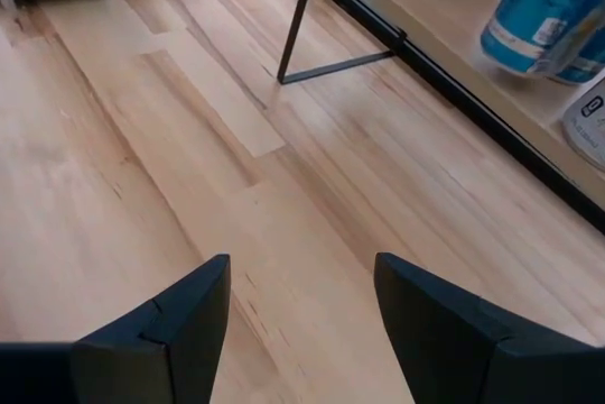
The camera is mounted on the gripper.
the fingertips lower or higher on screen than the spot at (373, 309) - Higher
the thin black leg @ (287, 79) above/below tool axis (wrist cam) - Up by 0.044 meters
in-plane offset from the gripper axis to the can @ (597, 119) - Right by 0.167 meters, then up by 0.030 meters
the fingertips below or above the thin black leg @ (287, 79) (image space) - Below
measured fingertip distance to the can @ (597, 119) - 0.200 meters
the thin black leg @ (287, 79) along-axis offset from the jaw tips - 0.351 meters
